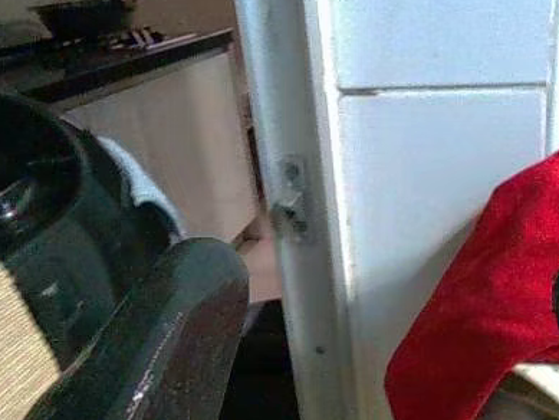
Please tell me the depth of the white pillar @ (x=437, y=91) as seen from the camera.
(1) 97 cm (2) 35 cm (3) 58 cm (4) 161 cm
2
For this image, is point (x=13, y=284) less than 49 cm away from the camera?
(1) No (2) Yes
2
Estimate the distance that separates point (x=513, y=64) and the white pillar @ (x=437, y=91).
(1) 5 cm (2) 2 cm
1
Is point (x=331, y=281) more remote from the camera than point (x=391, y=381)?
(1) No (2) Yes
2
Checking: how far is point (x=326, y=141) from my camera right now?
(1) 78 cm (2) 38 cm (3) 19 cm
2
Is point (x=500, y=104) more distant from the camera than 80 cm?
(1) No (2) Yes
1
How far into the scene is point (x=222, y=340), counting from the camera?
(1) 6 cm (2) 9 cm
2
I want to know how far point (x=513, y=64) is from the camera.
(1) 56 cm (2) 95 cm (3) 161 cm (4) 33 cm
4
